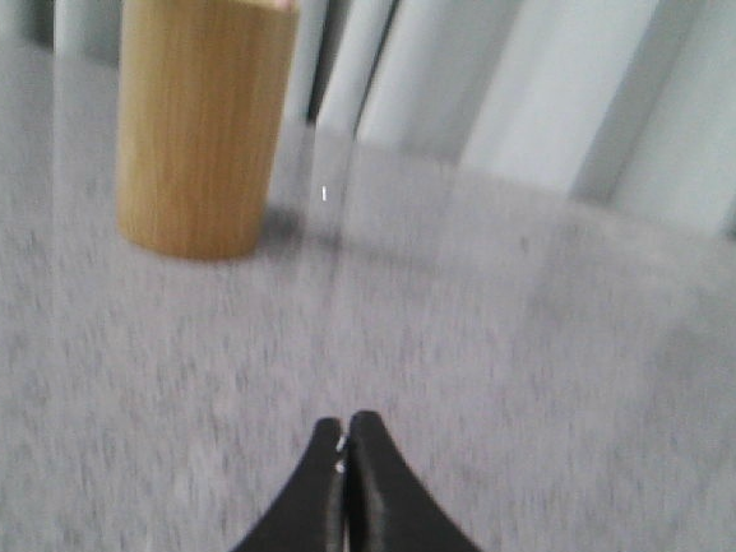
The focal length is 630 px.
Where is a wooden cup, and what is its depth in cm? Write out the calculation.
Position in the image: (204, 63)
Edge pixels: (119, 123), (277, 131)
Apparent size = √((277 - 119)² + (131 - 123)²) = 158 px
True size ≈ 7.7 cm
Depth = focal length × true size / apparent size = 630 × 7.7 / 158 = 30.7 cm
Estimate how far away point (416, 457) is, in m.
0.240
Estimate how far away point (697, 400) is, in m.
0.335
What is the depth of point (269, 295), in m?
0.322
